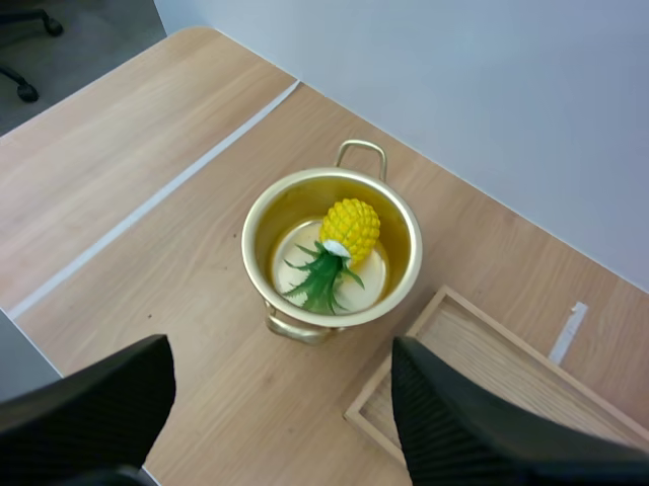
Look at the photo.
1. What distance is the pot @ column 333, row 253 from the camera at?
I'd estimate 15.1 inches.
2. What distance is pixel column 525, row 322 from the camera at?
I'd estimate 16.0 inches.
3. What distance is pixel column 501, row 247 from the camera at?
I'd estimate 17.6 inches.
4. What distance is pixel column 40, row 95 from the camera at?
I'd estimate 60.2 inches.
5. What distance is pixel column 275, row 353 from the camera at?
I'd estimate 15.1 inches.
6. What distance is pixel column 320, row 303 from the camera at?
I'd estimate 14.6 inches.
